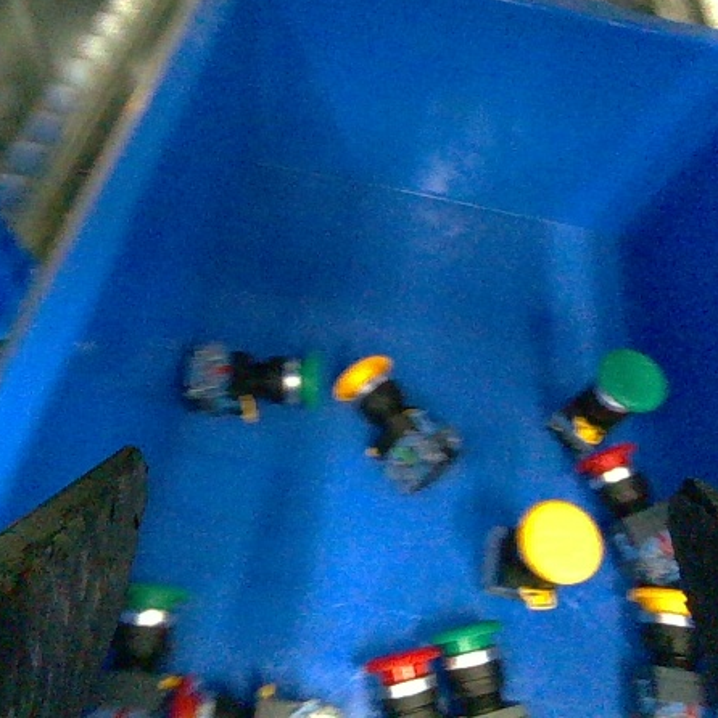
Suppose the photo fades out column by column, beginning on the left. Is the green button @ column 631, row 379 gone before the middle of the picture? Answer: no
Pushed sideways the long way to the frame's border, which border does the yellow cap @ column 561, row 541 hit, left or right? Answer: left
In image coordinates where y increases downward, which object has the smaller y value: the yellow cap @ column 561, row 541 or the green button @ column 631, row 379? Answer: the green button
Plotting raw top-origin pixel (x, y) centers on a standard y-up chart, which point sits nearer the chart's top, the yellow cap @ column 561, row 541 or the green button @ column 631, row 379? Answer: the yellow cap
